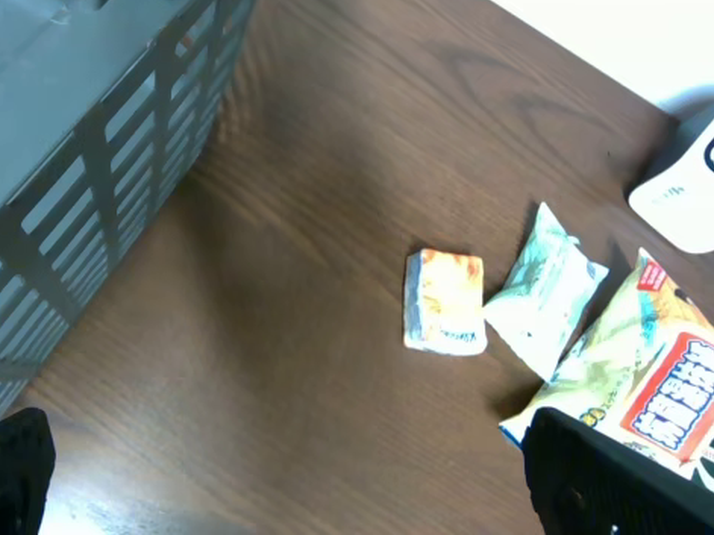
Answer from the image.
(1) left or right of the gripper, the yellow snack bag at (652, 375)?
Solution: Right
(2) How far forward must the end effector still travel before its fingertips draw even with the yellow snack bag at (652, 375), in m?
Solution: 0.22 m
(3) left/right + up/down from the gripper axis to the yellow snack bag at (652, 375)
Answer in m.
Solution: 0.28 m right, 0.17 m down
